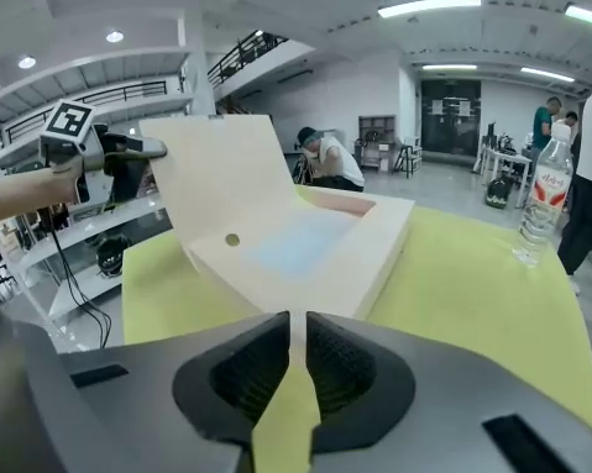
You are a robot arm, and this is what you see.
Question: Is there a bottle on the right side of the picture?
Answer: Yes, a bottle stands on the right side.

Question: Which one's nearer, the spot at (405, 242) or the spot at (297, 125)?
Answer: the spot at (405, 242)

Question: Quick check: how far is the lid near (218, 178) from the spot at (398, 125)? Measure in centimetres.
Answer: about 451 cm

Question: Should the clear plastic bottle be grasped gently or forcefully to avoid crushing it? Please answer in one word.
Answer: Gently

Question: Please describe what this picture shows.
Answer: A gripper faces an open, pale box on a yellow-green surface, while a hand at the left holds a second device near the raised lid and several people are visible in the large room behind.

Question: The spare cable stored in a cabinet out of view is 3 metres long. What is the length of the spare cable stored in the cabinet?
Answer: 3 metres

